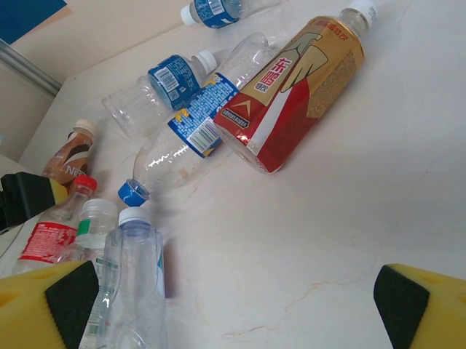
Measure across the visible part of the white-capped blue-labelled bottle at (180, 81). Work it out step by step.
Actual size ≈ 15.7 cm
Opposite edges: (117, 122), (215, 60)
Size in the image = sqrt((215 - 117)^2 + (122 - 60)^2) = 116 px
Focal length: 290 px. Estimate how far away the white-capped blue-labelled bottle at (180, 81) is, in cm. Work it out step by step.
Depth = focal length * actual size / size in the image = 290 * 15.7 / 116 = 39.2 cm
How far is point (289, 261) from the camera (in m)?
0.229
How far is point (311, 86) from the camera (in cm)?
23.7
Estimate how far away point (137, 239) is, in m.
0.272
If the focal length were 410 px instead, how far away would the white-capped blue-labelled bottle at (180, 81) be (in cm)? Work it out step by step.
Depth = focal length * actual size / size in the image = 410 * 15.7 / 116 = 55.5 cm
